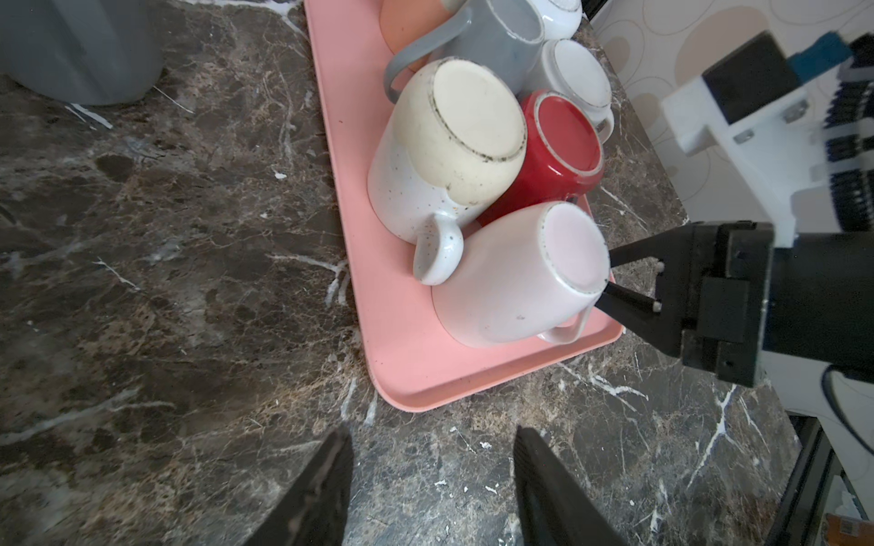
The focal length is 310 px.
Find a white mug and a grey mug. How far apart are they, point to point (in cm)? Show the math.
White mug: at (529, 277), depth: about 16.3 cm
Grey mug: at (493, 32), depth: about 20.4 cm
Offset across the image: about 15.3 cm
Depth offset = 20.4 - 16.3 = 4.1 cm
Straight-line distance = sqrt(offset across the image^2 + depth offset^2) = sqrt(15.3^2 + 4.1^2) = 15.8 cm
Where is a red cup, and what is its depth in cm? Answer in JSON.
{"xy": [562, 167], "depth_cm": 21.3}
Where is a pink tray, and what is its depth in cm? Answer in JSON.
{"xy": [426, 370], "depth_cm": 21.9}
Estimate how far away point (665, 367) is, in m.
0.34
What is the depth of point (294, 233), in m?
0.21
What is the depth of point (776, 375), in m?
0.48
